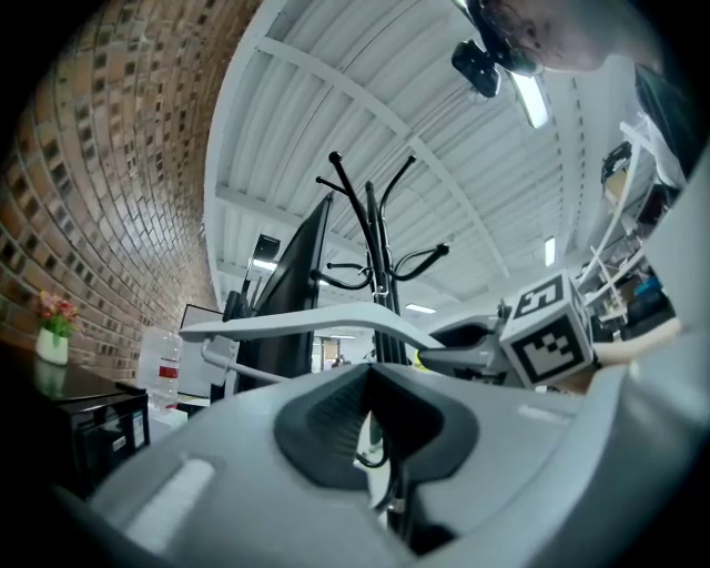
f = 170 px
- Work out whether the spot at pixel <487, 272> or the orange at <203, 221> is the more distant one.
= no orange in view
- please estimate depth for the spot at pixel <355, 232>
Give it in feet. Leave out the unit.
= 7.0
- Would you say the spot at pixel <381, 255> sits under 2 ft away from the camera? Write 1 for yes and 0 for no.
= 1
